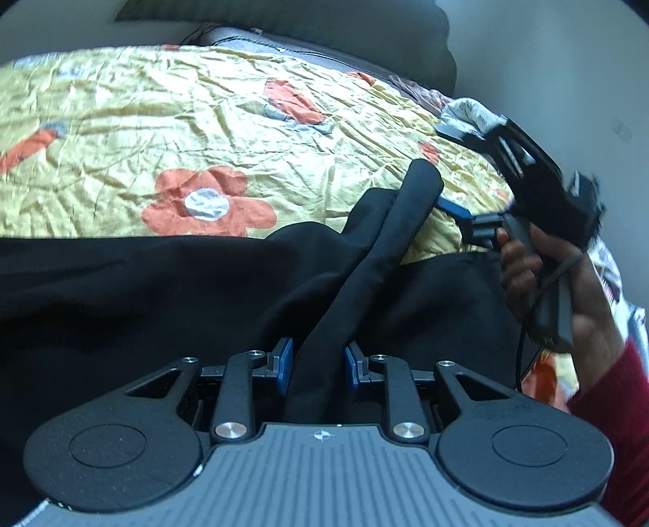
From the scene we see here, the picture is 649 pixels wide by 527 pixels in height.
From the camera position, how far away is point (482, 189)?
492mm

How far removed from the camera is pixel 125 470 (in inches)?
1.60

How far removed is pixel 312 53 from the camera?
0.976 m

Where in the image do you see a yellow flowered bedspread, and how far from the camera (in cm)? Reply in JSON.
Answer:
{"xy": [162, 121], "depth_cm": 25.9}

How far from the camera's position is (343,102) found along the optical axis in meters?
0.506

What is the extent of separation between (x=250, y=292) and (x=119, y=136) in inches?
8.43

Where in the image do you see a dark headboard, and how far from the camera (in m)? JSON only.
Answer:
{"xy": [283, 16], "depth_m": 1.011}

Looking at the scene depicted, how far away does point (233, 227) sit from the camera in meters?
0.208

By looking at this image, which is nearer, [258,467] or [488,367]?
[258,467]

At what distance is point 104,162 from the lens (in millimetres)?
195

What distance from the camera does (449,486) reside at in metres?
0.043

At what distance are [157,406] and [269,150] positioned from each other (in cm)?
27.9

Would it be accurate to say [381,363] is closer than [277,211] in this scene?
Yes

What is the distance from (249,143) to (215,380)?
0.859 feet

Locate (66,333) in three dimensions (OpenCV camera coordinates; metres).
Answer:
(-0.134, 0.032, 0.113)

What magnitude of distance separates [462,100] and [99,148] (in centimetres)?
109.6

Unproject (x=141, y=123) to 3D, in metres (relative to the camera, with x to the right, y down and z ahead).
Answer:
(-0.188, -0.154, 0.245)

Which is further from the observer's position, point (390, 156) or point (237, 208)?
point (390, 156)

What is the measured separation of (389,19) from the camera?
1194 millimetres

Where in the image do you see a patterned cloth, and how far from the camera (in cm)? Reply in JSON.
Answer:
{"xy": [466, 111], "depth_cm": 87.8}
